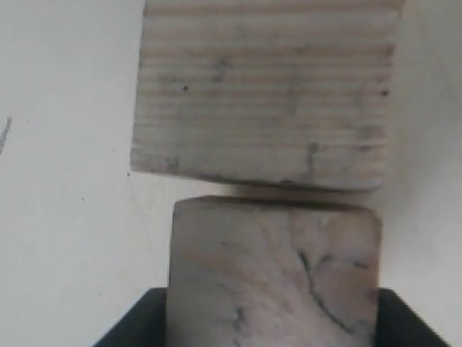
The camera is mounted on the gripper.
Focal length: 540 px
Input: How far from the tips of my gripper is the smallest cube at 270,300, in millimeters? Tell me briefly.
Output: Right now, the smallest cube at 270,300 is 27 millimeters from the gripper tips.
